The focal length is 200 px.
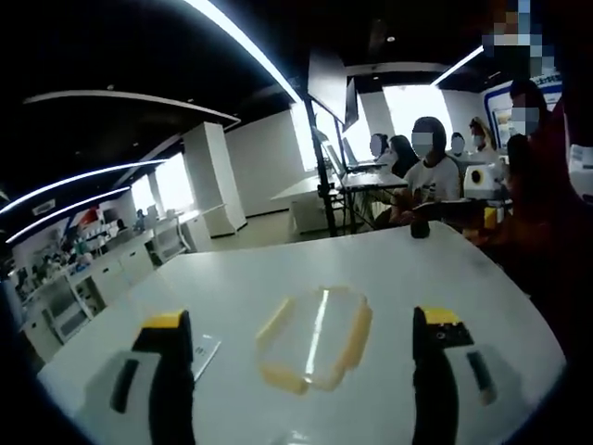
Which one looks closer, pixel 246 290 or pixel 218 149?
pixel 246 290

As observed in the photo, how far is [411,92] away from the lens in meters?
3.647

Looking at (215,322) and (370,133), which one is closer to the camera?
(215,322)

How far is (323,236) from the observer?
2.842 m

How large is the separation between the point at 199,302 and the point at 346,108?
1.613m

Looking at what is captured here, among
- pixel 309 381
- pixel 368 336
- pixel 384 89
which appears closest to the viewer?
pixel 309 381

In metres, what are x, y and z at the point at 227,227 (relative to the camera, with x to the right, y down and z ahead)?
(-1.618, 0.121, 4.183)

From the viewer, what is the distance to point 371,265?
43.8 centimetres

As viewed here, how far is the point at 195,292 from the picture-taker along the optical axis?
482 millimetres

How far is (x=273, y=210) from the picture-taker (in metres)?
5.447

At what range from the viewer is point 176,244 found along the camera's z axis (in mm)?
2284

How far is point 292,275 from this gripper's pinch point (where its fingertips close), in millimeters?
371

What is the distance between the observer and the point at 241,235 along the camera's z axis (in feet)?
13.060

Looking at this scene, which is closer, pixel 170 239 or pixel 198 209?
pixel 170 239

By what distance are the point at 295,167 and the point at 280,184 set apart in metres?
0.624

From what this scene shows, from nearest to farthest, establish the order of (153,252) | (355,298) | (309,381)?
(309,381) → (355,298) → (153,252)

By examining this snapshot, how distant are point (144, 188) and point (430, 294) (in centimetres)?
772.0

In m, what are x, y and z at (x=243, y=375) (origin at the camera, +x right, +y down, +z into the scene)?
(-0.083, 0.227, 0.214)

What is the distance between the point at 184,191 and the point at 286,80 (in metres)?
4.465

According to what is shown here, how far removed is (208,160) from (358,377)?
4.628 m

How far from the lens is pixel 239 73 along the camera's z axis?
245.2cm

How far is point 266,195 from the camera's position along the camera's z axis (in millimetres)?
5346

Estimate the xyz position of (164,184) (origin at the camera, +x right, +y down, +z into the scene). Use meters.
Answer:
(-4.540, -1.281, 5.340)

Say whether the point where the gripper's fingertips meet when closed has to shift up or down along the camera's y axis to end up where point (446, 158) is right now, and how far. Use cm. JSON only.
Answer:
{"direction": "up", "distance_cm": 38.9}

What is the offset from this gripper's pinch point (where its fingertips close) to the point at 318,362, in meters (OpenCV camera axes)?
(0.029, 0.147, 0.098)

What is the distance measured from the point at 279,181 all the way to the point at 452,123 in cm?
525.2

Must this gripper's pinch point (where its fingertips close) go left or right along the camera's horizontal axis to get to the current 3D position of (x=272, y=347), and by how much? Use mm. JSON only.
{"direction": "left", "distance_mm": 41}
